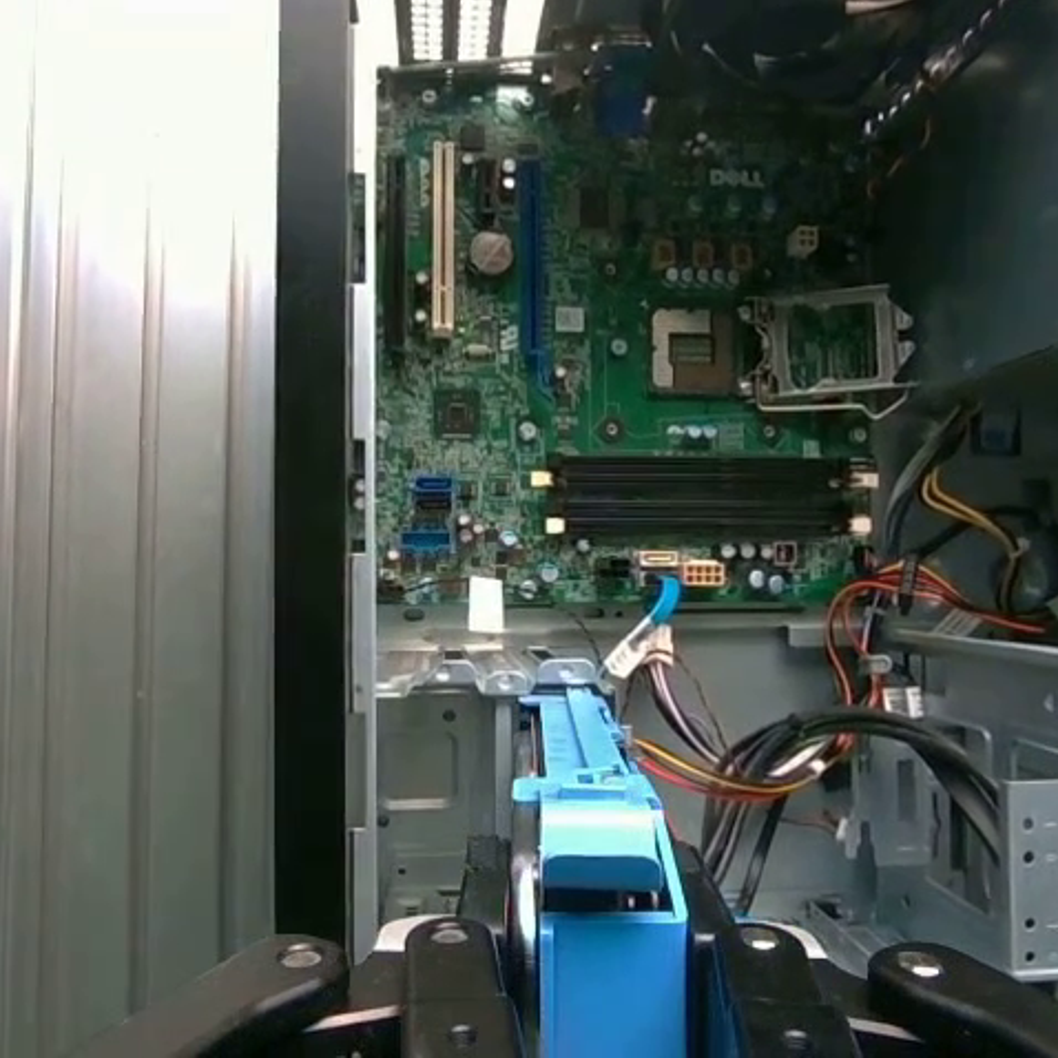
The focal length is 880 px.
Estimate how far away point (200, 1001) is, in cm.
9.6
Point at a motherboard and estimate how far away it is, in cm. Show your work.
Position in the image: (638, 348)
Edges: (638, 597), (645, 112)
Size in pixels = sqrt((645 - 638)**2 + (597 - 112)**2) = 485 px
Actual size ~ 22.9 cm
Depth = focal length * actual size / size in pixels = 880 * 22.9 / 485 = 41.6 cm
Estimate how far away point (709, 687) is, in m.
0.420
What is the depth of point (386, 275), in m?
0.397
